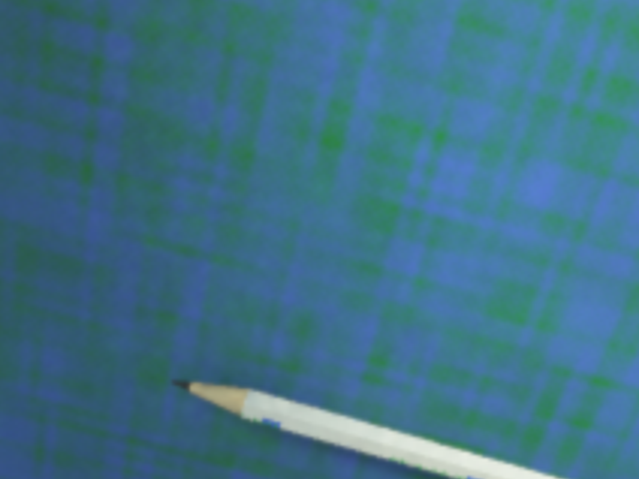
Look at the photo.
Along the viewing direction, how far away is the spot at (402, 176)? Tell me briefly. 16.3 cm.
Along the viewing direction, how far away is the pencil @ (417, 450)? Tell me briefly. 17.8 cm.
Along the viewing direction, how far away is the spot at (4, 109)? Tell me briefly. 17.1 cm.
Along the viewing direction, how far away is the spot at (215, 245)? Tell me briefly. 17.5 cm.
